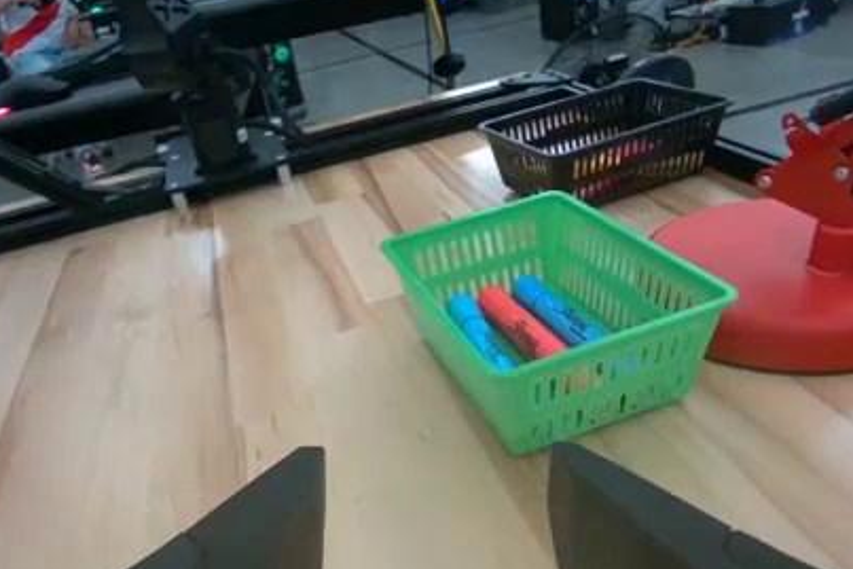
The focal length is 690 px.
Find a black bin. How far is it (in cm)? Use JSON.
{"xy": [606, 142], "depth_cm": 47.8}
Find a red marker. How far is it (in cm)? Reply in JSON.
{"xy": [525, 333], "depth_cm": 35.4}
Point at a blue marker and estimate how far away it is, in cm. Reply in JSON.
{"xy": [568, 326], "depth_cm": 35.2}
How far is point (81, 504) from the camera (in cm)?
33.7
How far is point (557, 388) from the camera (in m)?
0.279
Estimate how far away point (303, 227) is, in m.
0.587
